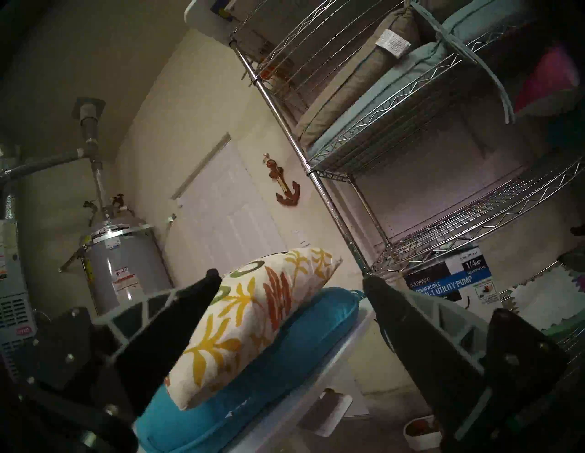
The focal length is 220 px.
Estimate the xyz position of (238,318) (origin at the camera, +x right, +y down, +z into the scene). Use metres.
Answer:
(-0.051, 0.091, 0.210)

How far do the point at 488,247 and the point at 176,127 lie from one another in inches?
88.23

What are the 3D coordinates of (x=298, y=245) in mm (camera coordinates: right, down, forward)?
(47, 120, 1278)

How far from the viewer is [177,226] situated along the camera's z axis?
6.268 ft

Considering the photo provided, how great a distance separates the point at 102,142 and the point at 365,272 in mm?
3050

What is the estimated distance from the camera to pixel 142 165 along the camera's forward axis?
213.3cm

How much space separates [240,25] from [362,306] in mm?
1026

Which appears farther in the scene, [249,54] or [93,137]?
[93,137]

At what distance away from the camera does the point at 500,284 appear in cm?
79.2

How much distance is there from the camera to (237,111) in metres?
1.418

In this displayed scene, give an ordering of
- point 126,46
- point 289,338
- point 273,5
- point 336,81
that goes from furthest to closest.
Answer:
point 126,46
point 273,5
point 336,81
point 289,338

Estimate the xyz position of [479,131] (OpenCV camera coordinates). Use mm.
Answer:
(817, -404, 827)

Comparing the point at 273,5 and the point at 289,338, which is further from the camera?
the point at 273,5

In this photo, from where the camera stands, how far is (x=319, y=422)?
0.956ft

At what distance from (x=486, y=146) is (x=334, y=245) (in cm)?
83.2

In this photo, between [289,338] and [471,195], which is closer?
[289,338]

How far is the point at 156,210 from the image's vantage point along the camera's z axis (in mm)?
2055

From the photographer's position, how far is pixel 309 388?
0.286 meters

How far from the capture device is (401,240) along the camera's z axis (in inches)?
38.16

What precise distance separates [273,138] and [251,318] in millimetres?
1235

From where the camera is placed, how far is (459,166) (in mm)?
897

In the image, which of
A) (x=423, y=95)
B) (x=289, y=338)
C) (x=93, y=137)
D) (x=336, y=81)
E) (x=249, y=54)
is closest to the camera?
(x=289, y=338)

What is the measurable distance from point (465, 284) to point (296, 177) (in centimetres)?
94.3
